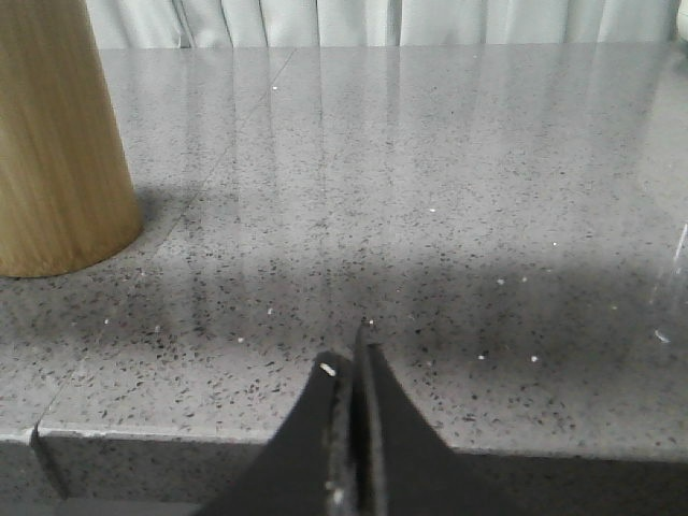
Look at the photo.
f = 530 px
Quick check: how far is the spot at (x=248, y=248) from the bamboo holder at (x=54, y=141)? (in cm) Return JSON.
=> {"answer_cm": 10.2}
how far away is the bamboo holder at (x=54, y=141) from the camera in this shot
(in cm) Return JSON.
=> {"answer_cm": 23.5}
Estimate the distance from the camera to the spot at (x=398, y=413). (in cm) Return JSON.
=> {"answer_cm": 8.5}
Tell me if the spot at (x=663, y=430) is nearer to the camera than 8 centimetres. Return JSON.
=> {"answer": false}
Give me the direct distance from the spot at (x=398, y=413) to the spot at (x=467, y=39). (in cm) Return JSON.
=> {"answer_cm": 70.6}
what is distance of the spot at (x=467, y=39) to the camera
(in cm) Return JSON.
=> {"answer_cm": 70.5}
